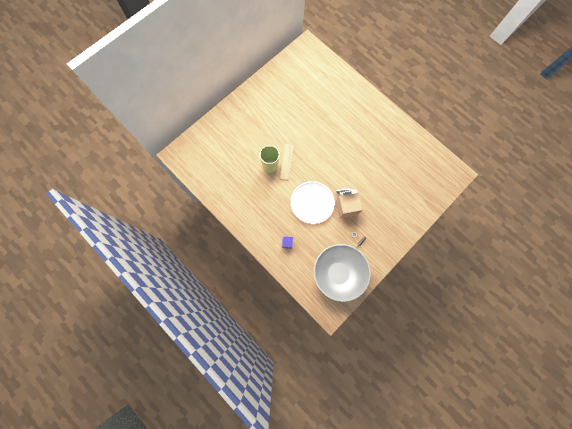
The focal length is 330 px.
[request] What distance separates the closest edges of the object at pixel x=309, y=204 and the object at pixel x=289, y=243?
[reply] 62 mm
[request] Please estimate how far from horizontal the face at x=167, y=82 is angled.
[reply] 90°
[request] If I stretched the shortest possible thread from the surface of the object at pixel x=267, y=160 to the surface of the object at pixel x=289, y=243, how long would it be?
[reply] 216 mm
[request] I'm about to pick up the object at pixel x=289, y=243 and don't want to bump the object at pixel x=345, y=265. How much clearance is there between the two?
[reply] 83 mm
